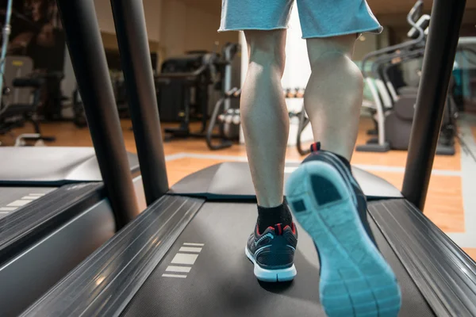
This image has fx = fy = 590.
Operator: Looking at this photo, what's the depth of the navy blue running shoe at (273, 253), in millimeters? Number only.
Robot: 1073
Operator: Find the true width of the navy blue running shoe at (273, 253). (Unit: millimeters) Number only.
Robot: 105
